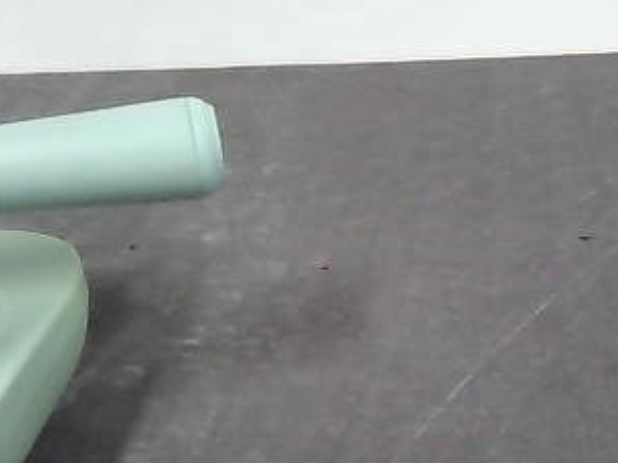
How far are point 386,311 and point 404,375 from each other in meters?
0.046

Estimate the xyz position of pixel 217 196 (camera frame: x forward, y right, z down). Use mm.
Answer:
(516, -50, -19)

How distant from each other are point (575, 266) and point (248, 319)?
0.151 m

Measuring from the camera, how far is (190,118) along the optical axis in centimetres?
29.0

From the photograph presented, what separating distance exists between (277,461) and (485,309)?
0.404ft

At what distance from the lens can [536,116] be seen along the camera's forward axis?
1.923ft

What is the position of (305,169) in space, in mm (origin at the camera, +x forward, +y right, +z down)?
(542, -2, -36)

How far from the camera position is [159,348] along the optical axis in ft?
1.272

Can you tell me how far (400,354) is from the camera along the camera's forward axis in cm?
36.9

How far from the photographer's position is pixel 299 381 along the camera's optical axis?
1.178 ft

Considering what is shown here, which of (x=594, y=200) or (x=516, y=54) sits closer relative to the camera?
(x=594, y=200)

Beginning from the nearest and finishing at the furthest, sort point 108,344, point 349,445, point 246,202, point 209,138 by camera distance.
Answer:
point 209,138
point 349,445
point 108,344
point 246,202

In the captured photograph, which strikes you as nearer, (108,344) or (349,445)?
(349,445)

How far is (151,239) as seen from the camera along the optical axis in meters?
0.476

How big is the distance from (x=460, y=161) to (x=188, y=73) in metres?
0.268

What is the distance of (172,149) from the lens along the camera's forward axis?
0.948 feet

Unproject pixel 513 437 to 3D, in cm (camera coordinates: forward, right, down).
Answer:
(32.0, 7.2, 7.2)

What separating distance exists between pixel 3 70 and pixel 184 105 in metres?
0.505

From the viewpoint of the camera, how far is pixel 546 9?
666 millimetres

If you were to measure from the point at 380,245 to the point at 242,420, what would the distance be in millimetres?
141

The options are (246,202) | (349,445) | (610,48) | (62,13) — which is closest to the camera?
(349,445)

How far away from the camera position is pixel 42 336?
0.306 metres

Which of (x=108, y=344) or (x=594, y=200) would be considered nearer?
(x=108, y=344)
